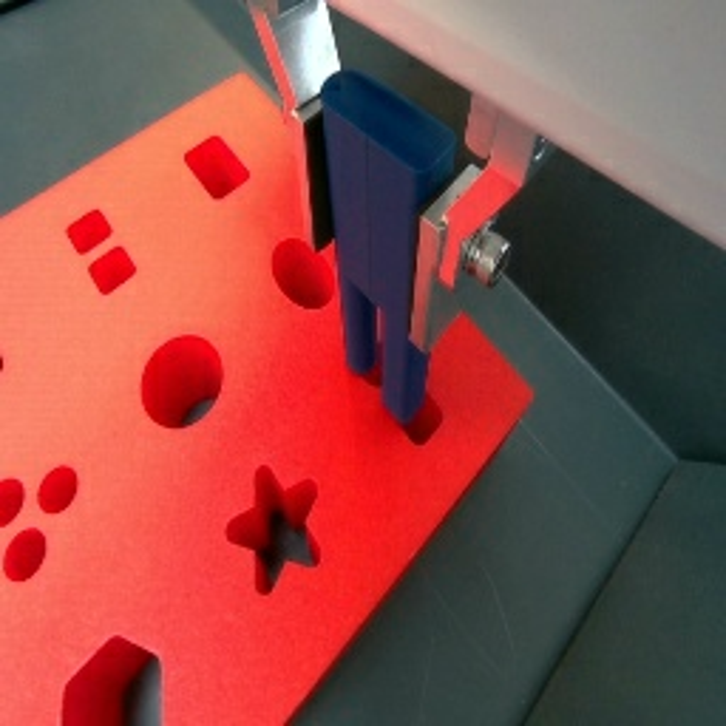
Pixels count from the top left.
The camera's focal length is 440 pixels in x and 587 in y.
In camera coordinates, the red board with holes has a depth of 0.178 m.
